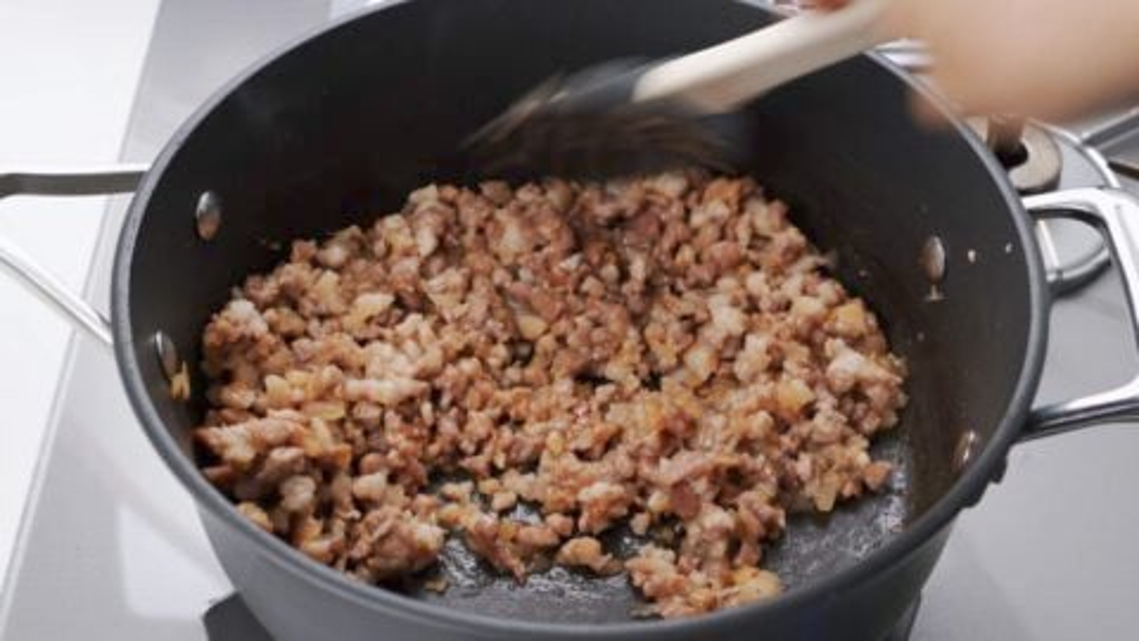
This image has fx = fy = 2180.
Q1. What's the range from the camera to the browned ground meat at [554, 383]?
A1. It's 691mm away.

Q2. What is the real-world size of the browned ground meat at [554, 383] at its longest?
A2. around 215mm

